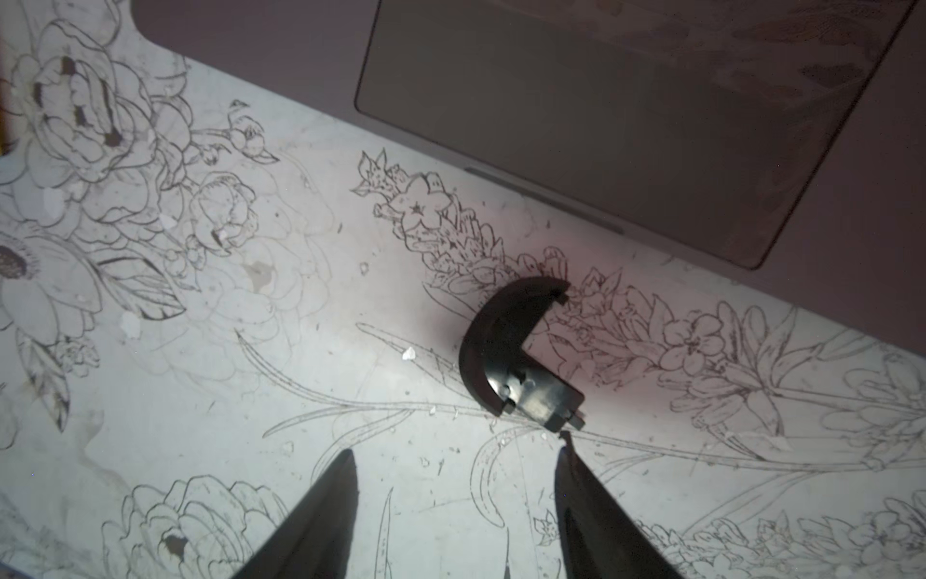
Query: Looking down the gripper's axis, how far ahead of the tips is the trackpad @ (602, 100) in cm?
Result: Around 5 centimetres
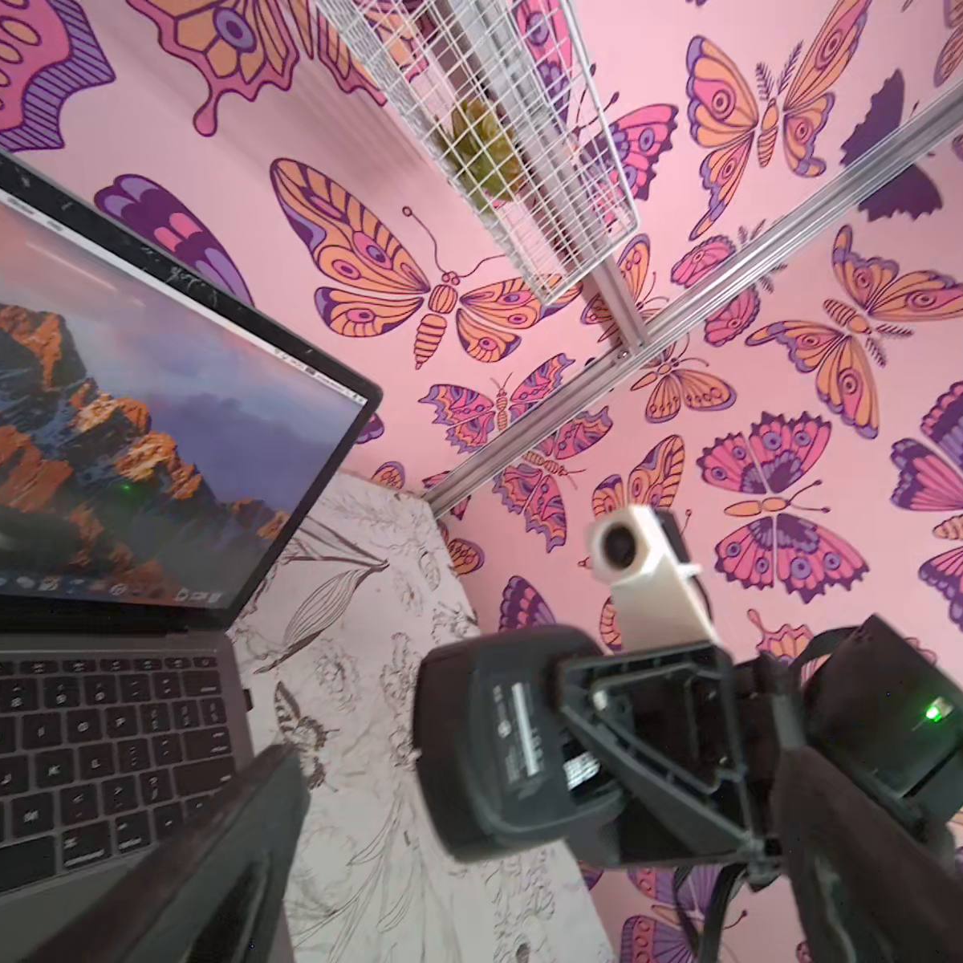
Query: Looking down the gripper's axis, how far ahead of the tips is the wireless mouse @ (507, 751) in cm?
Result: Around 4 centimetres
